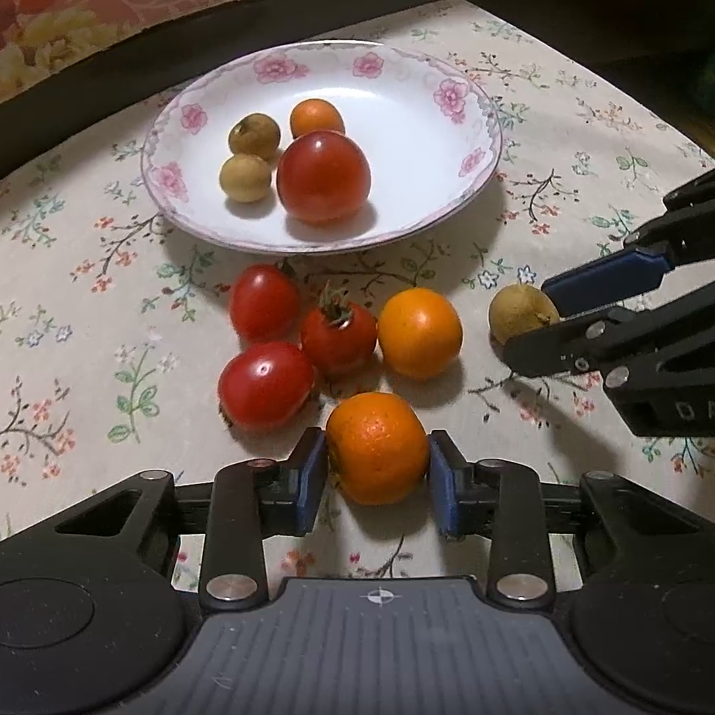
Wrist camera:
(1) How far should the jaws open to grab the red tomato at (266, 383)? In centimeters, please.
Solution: 3.3 centimetres
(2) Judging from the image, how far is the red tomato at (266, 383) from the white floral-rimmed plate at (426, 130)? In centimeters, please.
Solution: 17.1 centimetres
